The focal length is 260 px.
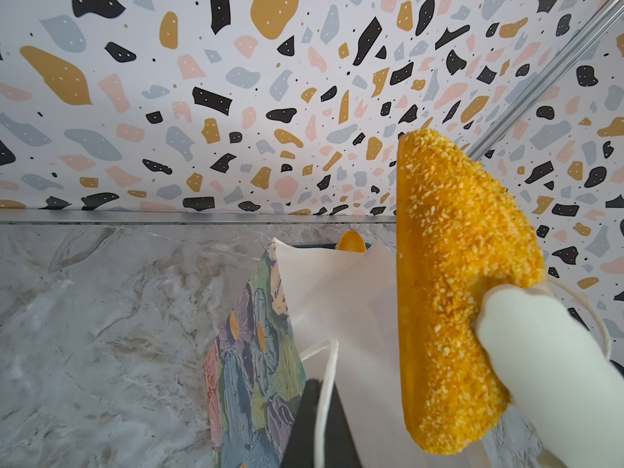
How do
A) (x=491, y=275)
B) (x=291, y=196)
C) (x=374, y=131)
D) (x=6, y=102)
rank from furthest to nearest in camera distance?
1. (x=291, y=196)
2. (x=374, y=131)
3. (x=6, y=102)
4. (x=491, y=275)

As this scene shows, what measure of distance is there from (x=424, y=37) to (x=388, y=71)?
6.8 cm

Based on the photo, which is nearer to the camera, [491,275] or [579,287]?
[491,275]

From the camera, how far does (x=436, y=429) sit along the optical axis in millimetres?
108

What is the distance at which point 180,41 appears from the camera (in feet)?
1.056

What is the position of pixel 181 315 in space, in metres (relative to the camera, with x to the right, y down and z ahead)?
(-0.191, 0.113, 0.385)

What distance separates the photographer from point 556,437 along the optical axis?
0.092 m

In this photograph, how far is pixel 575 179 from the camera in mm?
580

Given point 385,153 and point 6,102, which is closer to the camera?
point 6,102

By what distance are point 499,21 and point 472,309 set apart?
580 millimetres

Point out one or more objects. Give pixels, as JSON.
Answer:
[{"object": "cord handle", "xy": [330, 370]}]

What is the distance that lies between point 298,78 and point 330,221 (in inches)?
13.74

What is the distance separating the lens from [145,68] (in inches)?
12.95

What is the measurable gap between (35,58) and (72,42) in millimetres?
40

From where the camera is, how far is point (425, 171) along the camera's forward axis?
0.121 meters

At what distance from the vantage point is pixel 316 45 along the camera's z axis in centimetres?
38.4

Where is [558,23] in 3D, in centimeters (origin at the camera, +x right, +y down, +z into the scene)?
(47.7, -37.9, 51.5)

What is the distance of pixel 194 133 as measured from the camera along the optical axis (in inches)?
16.27
